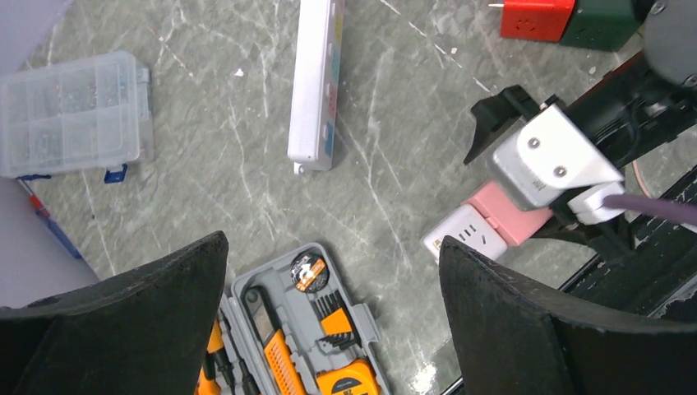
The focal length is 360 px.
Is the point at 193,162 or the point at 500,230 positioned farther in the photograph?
the point at 193,162

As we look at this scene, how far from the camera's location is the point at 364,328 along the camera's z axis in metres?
0.370

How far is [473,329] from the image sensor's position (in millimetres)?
107

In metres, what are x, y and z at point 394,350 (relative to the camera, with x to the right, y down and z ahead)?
(0.052, 0.166, 0.390)

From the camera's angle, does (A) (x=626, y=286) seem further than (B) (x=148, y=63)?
No

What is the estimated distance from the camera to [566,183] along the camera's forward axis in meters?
0.186

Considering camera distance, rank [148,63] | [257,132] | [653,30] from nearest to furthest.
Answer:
[653,30] → [257,132] → [148,63]

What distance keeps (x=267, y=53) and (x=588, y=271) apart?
0.434 metres

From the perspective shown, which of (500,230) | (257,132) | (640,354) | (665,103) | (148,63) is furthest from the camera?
(148,63)

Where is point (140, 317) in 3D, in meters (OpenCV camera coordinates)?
(-0.050, 0.028, 0.085)

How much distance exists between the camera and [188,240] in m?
0.445

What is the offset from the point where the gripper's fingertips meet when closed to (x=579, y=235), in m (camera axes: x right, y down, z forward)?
(0.177, 0.009, 0.110)

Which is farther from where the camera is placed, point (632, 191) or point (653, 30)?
point (632, 191)

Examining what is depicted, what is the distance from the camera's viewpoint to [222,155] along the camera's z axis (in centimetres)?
44.2

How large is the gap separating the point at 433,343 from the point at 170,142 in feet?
1.320

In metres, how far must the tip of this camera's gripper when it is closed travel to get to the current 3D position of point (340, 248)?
0.261

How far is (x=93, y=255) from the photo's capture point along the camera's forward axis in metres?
0.472

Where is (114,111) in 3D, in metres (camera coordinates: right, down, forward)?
(-0.281, -0.106, 0.425)

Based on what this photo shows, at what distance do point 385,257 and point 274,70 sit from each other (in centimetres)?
26.1

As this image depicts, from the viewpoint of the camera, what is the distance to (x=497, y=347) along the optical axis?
0.298 ft

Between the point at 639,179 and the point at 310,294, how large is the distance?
1.175ft

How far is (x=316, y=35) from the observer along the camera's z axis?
34.2 cm

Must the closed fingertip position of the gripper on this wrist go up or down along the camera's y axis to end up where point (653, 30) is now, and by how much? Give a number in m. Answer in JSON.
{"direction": "up", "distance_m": 0.094}

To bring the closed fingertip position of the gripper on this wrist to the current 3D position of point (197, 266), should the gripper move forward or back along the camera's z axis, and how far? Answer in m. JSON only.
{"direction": "back", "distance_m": 0.032}

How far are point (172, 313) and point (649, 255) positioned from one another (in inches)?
16.76

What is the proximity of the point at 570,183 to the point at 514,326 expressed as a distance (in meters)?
0.136

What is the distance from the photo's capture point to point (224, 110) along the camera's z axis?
44.4 centimetres
